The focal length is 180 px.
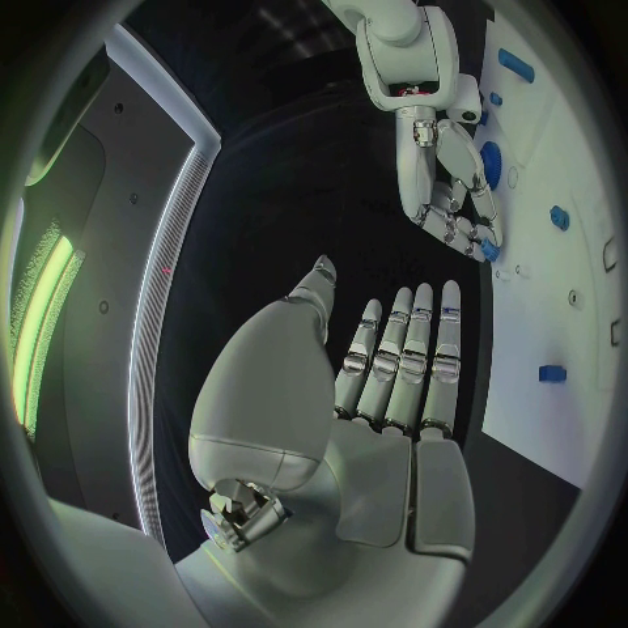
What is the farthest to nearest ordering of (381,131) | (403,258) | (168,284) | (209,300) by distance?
(168,284) > (209,300) > (381,131) > (403,258)

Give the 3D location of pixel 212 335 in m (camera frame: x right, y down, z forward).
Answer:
(-0.461, 0.075, 0.716)

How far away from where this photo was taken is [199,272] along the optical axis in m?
0.893

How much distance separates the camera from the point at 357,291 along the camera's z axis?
49.6 centimetres

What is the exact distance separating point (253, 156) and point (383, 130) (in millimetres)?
828

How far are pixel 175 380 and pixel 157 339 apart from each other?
398 millimetres

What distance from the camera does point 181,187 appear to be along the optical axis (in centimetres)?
110.4

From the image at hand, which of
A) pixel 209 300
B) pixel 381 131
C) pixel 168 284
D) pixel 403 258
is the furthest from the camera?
pixel 168 284

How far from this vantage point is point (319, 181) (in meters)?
0.644

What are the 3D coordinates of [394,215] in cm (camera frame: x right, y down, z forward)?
(24.3, -24.7, 49.2)

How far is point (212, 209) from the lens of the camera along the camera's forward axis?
102.1cm

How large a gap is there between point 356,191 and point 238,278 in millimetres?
545

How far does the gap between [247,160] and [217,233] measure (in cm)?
47.2

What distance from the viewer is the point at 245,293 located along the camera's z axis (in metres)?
0.680

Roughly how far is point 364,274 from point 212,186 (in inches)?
54.18

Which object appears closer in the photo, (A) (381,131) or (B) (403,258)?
(B) (403,258)

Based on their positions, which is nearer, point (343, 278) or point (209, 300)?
point (343, 278)

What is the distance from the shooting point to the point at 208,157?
129.7cm

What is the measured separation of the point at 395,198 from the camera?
50.2 centimetres

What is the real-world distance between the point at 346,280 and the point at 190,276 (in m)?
0.970

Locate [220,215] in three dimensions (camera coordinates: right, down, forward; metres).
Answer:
(-0.587, -0.488, 0.941)

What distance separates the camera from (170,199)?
103.8cm

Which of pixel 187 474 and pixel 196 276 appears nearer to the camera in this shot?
pixel 187 474
